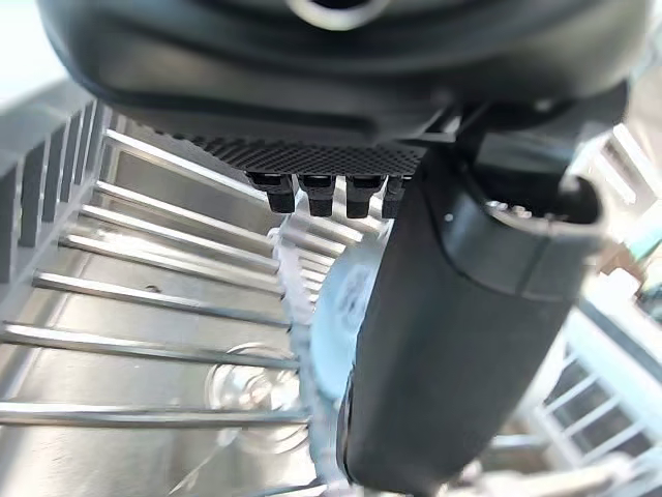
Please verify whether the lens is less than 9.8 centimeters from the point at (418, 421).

Yes.

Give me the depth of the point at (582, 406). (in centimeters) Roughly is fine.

Approximately 24 centimeters.

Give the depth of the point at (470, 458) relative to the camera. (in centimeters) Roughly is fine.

Approximately 7 centimeters.

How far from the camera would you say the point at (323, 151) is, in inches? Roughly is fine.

Approximately 3 inches.

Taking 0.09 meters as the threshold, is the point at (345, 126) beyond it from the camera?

No.

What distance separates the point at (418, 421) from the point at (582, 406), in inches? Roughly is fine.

Approximately 10 inches.

